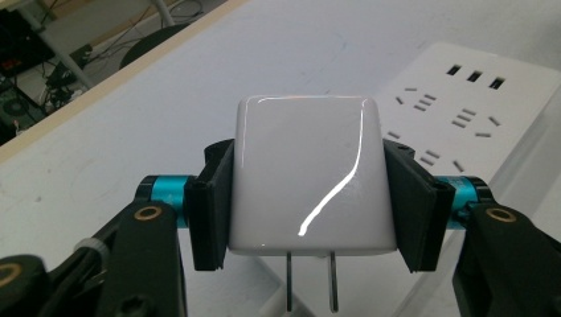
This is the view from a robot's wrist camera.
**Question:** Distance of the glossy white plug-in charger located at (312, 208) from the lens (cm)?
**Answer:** I'd estimate 7 centimetres.

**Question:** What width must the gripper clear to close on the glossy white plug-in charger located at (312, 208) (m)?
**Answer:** 0.04 metres, roughly.

